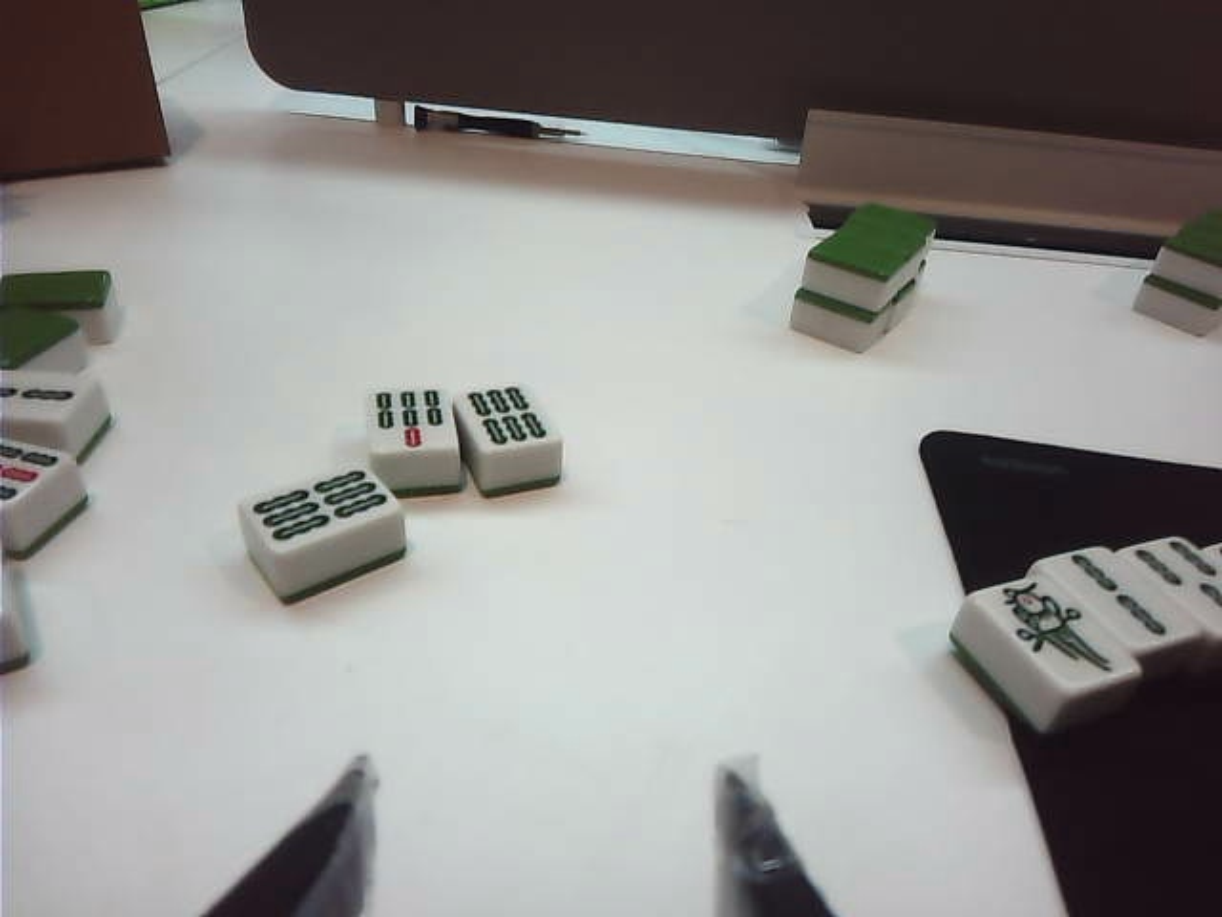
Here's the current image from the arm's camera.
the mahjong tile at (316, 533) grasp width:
1.9 in
